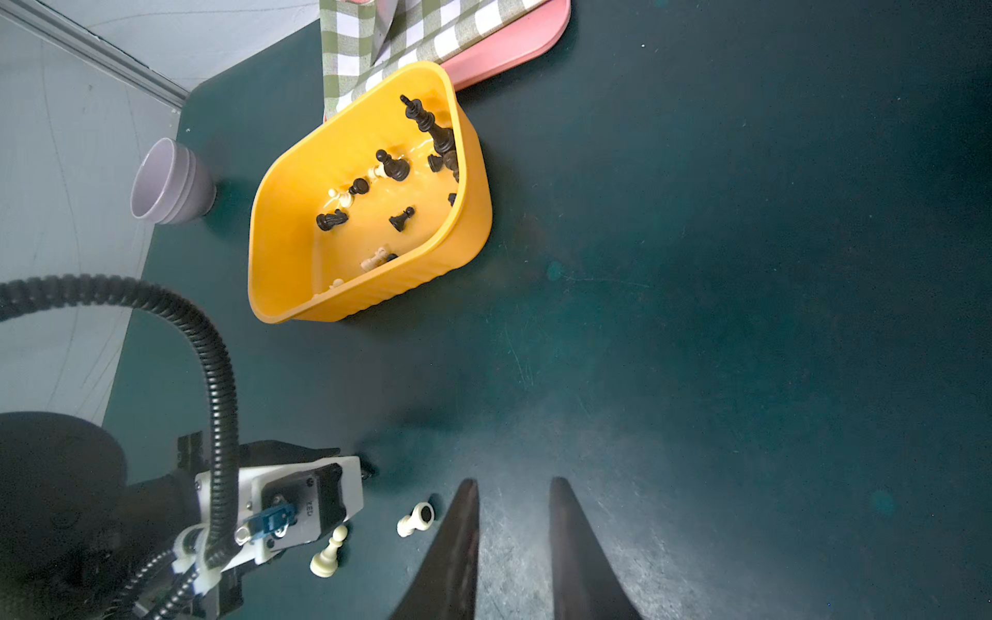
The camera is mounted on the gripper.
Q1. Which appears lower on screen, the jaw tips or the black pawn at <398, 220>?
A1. the jaw tips

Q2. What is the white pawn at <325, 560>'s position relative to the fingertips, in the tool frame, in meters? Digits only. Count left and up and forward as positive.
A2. [0.151, -0.224, 0.108]

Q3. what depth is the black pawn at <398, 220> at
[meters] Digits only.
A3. 0.338

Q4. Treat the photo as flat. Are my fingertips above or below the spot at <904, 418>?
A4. below

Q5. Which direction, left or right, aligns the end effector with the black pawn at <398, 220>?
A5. left

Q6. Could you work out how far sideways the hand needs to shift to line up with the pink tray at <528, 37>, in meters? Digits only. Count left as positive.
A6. -0.021

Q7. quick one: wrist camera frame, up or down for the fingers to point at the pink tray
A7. up

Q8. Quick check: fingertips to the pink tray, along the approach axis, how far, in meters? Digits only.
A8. 0.325

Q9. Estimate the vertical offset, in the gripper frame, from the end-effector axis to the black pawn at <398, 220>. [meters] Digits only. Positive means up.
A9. 0.005

